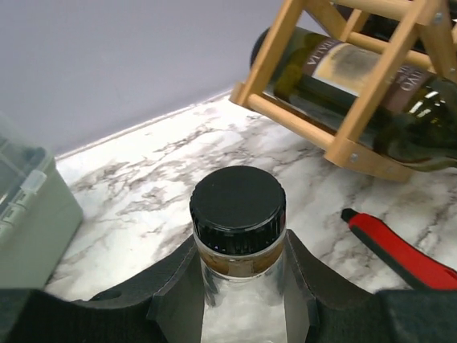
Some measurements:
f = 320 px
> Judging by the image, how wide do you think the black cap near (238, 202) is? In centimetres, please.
I'd estimate 2.9 cm.
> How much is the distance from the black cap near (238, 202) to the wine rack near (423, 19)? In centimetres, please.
The distance is about 19.2 cm.
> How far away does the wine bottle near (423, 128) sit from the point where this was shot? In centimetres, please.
Estimated at 23.6 cm.
